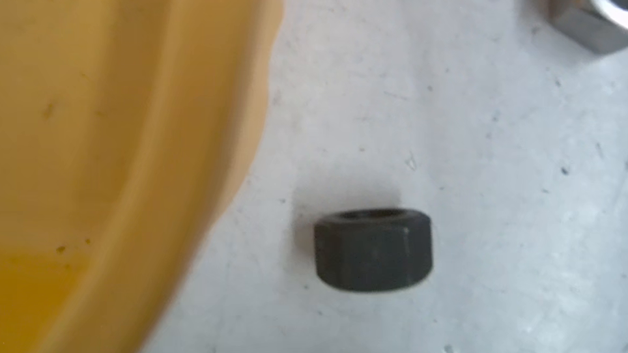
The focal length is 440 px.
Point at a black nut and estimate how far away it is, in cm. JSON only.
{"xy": [371, 247], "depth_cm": 7.9}
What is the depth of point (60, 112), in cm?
9.3
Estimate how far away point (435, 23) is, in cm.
9.4
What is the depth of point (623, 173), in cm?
9.5
